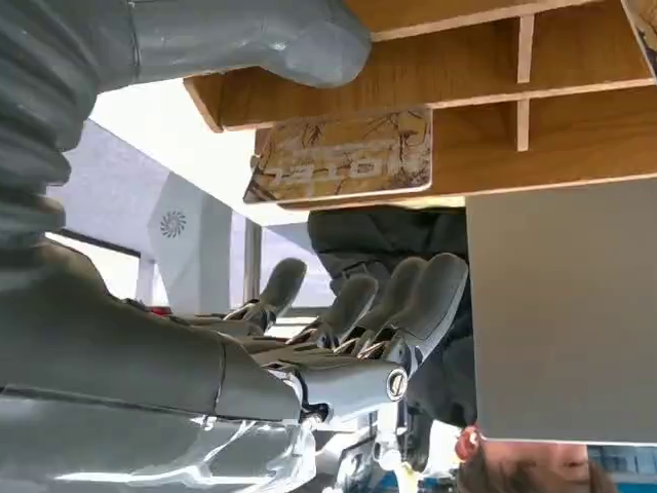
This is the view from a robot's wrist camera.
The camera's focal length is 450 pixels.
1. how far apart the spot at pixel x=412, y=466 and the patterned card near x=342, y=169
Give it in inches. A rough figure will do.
75 inches.
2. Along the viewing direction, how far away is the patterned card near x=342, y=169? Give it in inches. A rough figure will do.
5 inches.
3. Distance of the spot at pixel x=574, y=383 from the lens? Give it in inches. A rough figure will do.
11 inches.
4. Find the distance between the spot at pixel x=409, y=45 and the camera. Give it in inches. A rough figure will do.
6 inches.
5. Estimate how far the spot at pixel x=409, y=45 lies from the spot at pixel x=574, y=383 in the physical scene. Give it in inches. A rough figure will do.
10 inches.
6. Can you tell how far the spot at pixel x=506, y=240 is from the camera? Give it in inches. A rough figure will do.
13 inches.
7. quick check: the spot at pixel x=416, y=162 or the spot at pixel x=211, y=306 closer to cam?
The spot at pixel x=416, y=162.
